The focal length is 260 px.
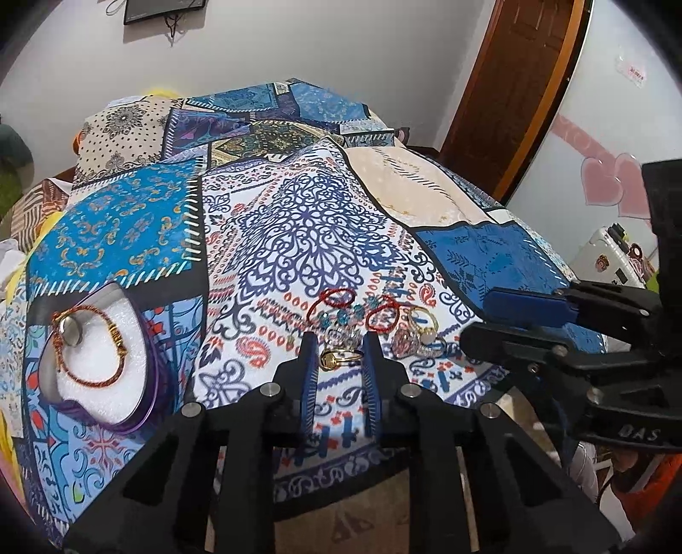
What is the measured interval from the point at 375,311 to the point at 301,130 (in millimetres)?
421

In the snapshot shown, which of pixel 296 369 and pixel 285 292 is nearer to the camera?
pixel 296 369

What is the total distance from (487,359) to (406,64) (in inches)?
75.45

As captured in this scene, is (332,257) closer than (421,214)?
Yes

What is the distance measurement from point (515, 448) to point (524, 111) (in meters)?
1.912

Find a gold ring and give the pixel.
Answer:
[337,357]

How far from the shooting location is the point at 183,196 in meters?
0.226

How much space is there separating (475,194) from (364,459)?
36.4cm

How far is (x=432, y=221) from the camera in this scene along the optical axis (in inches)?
9.06

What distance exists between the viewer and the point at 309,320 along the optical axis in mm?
135

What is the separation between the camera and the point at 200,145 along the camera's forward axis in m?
0.356

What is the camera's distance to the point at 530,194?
94.1 centimetres

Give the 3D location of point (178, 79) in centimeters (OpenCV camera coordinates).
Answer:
(-80.6, -96.5, 82.2)

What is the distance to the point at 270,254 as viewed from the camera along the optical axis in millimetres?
152

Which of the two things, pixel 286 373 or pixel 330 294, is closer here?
pixel 286 373

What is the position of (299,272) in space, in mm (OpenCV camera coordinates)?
(-25, -2, 150)

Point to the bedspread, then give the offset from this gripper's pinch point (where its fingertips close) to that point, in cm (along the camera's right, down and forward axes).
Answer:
[299,222], offset (-2.9, -7.0, 4.2)

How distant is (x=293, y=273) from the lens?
0.486 ft

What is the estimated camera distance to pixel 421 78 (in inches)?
56.41
